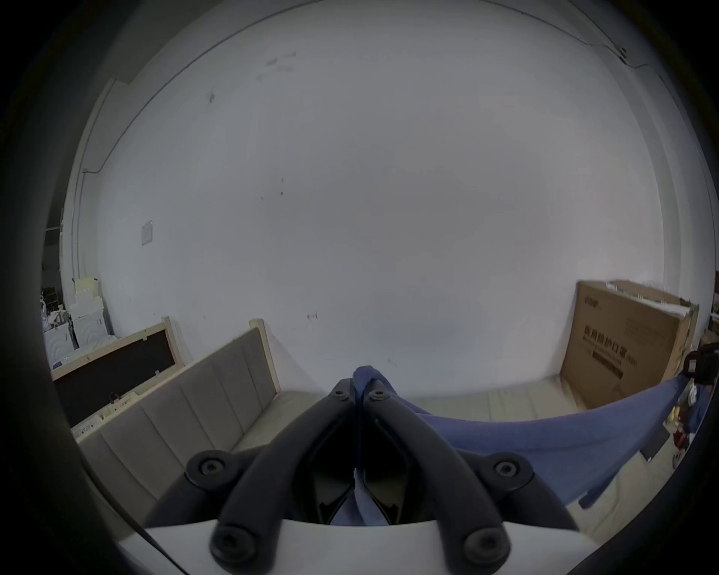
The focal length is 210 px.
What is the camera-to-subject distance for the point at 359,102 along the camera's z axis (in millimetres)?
674

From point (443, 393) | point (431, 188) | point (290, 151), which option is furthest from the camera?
point (443, 393)

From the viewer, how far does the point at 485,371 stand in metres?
0.79

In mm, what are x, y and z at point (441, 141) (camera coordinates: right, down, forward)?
(314, -567, 656)

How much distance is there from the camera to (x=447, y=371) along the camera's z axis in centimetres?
82.3

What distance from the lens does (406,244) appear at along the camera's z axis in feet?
2.51

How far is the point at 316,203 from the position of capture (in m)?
0.80

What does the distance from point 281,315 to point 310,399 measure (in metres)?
0.42

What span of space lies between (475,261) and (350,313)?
531mm

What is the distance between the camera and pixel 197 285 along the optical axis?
97.3 cm

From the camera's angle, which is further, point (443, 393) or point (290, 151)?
point (443, 393)

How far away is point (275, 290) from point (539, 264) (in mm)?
1149

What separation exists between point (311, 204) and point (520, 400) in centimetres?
121.2

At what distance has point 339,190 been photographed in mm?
770

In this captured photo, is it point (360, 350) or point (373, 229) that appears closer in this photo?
point (373, 229)

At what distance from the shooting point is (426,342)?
2.686 ft

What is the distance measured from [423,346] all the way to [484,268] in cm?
39.4

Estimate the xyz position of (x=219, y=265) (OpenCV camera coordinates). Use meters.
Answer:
(-0.712, -0.115, 0.923)

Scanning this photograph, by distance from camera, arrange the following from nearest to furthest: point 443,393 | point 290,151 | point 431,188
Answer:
point 431,188 → point 290,151 → point 443,393

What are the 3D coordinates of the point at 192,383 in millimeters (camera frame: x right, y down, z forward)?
(-524, 298, 484)

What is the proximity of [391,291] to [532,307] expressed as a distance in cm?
62.5

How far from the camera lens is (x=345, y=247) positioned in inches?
31.81
